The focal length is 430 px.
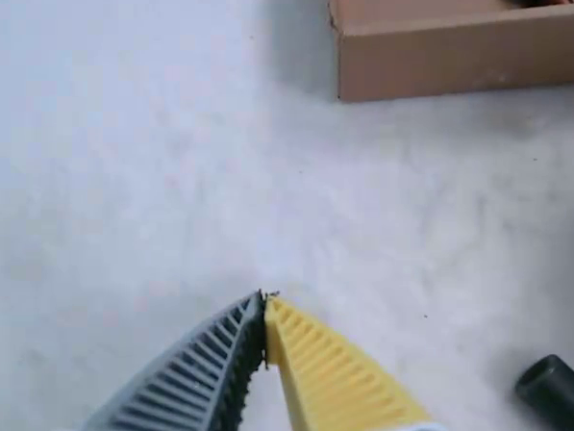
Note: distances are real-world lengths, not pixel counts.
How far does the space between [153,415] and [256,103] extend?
14.8 cm

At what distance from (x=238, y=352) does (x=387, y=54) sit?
0.119 m

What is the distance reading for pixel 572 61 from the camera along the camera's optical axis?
0.163m

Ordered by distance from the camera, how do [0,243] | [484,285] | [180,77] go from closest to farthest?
[484,285]
[0,243]
[180,77]

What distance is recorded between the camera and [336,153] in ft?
0.609

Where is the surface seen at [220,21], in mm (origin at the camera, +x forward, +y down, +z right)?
(221, -98, -33)

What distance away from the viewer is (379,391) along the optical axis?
0.089 meters

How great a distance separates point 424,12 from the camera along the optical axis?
8.02 inches

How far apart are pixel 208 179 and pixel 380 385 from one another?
4.76 inches

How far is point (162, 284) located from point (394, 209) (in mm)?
97

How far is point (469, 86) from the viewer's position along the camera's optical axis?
0.179 m

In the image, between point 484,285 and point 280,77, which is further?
point 280,77

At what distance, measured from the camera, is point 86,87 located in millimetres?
213

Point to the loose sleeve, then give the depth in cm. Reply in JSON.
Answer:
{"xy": [557, 392], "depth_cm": 13.1}

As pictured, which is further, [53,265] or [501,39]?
[53,265]

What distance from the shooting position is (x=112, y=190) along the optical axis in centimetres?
18.9

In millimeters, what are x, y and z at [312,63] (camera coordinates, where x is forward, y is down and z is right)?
(205, -71, 12)

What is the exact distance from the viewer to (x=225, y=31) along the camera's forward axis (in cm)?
21.8
